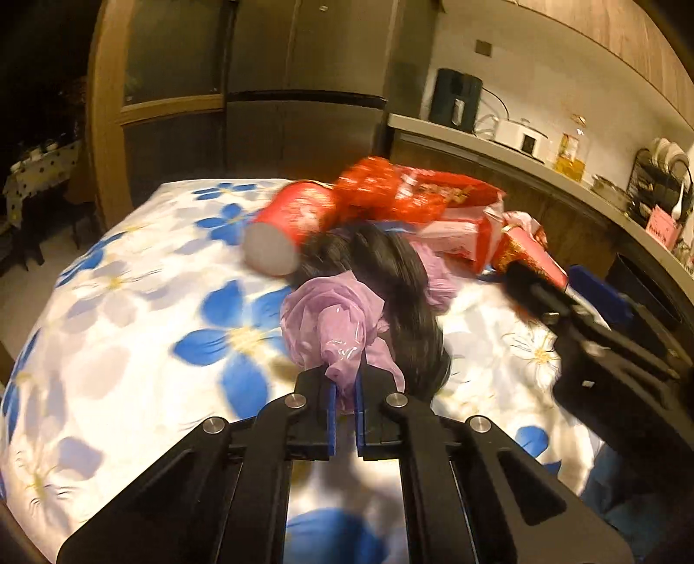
Q1. Need the farther of pixel (567, 234) and pixel (220, 227) from the camera.
A1. pixel (567, 234)

Q2. Could you check which is nearer to the camera, pixel (177, 276) or pixel (363, 385)?
A2. pixel (363, 385)

Q3. How far does pixel (256, 333) lie from the point of view of this shot (mm)?
A3. 167 mm

Q4. distance from camera to pixel (469, 356) (mm)?
A4. 185 mm

Q5. What distance is pixel (276, 116) from the camera at (mm)?
A5. 846 mm

